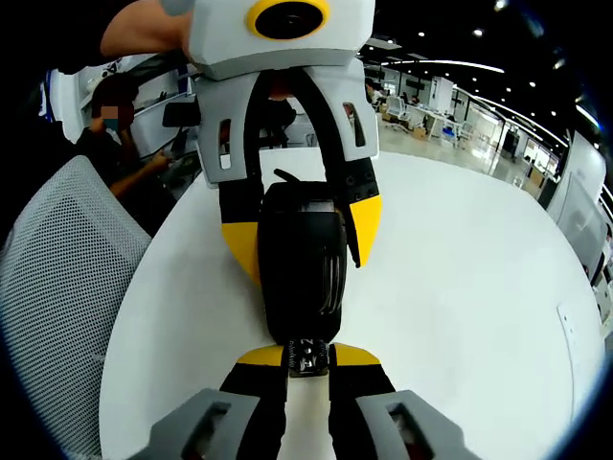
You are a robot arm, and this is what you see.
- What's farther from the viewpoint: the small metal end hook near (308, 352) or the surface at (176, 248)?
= surface at (176, 248)
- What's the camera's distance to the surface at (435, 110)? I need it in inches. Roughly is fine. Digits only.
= 129
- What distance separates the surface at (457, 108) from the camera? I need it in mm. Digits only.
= 3192
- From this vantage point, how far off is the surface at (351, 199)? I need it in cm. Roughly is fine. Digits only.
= 11
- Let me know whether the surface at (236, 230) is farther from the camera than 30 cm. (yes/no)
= No
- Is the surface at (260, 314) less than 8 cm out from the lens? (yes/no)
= No
